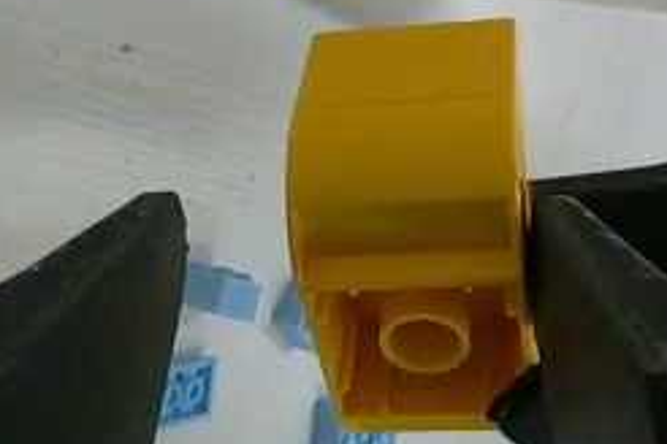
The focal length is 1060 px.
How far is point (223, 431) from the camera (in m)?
0.287
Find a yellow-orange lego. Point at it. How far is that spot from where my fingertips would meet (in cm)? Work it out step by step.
Where the fingertips would meet: pixel (370, 217), depth ≈ 14.9 cm
Yellow-orange lego: pixel (402, 142), depth ≈ 14.1 cm
Forward = object depth - fingertip depth = 14.1 - 14.9 = -0.8 cm
Right of the fingertips ≈ 0.5 cm
Down from the fingertips ≈ -1.1 cm
Distance = √(forward² + right² + down²) = √((-0.8)² + 0.5² + (-1.1)²) = 1.4 cm
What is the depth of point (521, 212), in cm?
14.3
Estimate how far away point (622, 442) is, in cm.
9.6
